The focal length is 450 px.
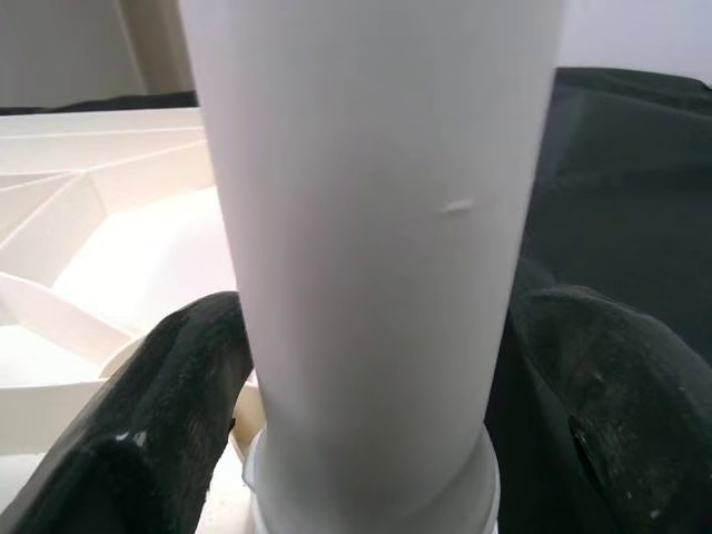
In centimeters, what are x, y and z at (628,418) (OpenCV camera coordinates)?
(4.0, 2.3, 6.5)

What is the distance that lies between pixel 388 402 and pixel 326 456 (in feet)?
0.05

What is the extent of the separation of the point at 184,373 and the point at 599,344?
66 mm

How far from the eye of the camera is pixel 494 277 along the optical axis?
0.06 m

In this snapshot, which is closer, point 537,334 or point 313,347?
point 313,347

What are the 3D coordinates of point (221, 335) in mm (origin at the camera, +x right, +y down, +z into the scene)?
(-23, 12, 76)

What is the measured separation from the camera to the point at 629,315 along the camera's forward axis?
75 mm

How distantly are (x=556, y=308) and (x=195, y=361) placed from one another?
0.215ft

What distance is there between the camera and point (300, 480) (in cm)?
7.5

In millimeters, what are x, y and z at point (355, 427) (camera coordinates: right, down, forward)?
(0, 24, 65)

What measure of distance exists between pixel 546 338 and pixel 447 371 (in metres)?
0.03

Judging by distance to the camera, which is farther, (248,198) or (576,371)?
(576,371)

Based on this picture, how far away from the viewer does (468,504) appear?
0.08m

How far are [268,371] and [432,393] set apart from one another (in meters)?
0.02

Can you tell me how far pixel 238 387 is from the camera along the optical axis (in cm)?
7.9

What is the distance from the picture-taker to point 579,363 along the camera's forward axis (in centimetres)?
7.6

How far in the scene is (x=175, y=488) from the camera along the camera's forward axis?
0.198 feet

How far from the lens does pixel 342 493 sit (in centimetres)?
7.2

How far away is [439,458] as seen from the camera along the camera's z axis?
70mm

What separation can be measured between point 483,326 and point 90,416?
55mm
